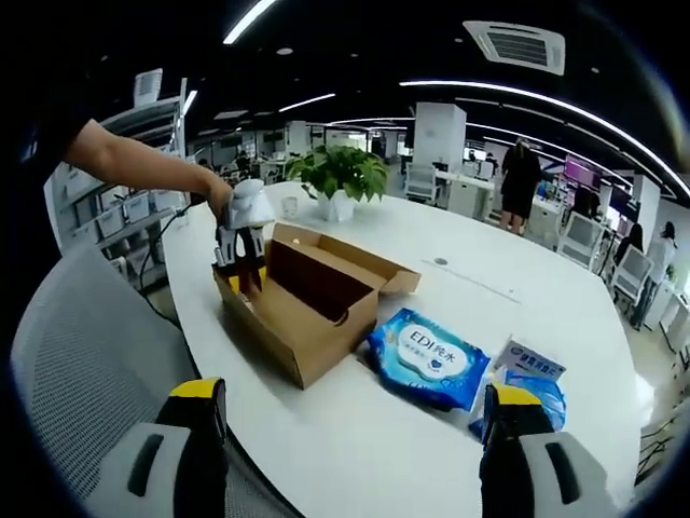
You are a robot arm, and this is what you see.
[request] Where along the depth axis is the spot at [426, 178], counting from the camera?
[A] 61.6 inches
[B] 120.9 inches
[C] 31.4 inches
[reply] [B]
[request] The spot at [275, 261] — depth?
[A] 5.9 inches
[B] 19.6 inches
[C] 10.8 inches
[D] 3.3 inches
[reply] [B]
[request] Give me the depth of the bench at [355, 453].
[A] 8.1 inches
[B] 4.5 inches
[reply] [A]
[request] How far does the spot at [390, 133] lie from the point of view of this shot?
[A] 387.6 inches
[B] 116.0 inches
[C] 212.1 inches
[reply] [C]
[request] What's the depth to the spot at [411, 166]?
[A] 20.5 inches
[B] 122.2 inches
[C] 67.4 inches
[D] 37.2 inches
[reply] [B]
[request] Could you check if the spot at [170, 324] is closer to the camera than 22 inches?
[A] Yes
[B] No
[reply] [A]
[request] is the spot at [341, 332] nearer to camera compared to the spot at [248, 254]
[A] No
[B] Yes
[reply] [B]
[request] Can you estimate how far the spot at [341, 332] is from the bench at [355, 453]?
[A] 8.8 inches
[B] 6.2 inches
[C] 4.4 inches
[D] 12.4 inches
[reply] [B]
